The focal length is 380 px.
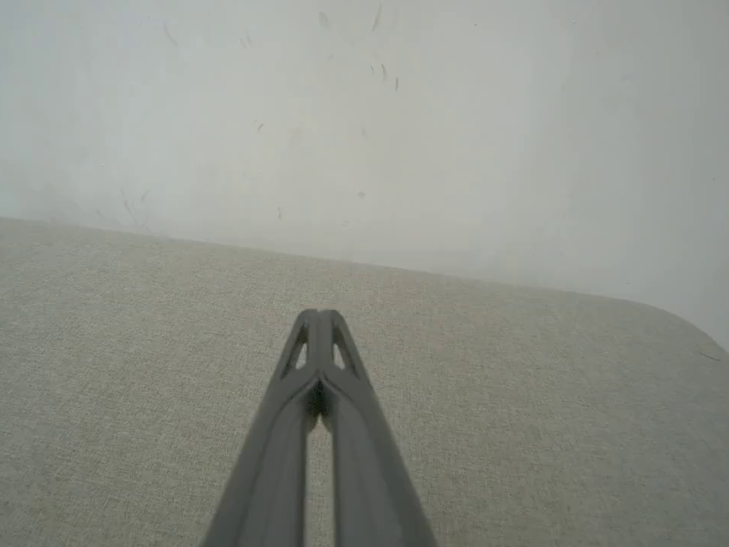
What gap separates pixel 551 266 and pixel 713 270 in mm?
232

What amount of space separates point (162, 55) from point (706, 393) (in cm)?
70.7

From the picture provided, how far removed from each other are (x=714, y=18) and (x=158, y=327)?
658 millimetres

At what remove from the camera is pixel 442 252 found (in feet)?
1.99

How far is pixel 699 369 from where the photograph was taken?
1.278ft

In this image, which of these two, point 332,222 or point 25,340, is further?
point 332,222

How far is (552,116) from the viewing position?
1.611 feet

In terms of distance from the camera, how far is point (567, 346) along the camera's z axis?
0.38 meters

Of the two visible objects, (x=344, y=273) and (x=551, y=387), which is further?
(x=344, y=273)

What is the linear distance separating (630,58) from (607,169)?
13.3cm

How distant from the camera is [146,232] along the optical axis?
61.0 centimetres

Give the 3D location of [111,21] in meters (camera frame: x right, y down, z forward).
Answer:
(-0.329, -0.330, 0.440)

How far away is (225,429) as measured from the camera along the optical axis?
0.773ft

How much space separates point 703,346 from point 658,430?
0.626 ft

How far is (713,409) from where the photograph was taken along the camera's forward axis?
34.2 cm

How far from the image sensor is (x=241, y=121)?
50.7 cm

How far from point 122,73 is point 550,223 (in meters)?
0.64

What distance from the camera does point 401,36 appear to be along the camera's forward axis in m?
0.45

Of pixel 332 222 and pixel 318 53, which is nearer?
pixel 318 53

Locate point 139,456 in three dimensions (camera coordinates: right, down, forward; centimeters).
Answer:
(-13.8, 11.2, 21.2)

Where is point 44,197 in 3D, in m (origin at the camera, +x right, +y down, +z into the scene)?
(-0.559, -0.133, 0.582)

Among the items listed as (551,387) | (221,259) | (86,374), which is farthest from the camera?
(221,259)

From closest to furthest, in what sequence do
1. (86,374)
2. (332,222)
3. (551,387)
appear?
(86,374) < (551,387) < (332,222)
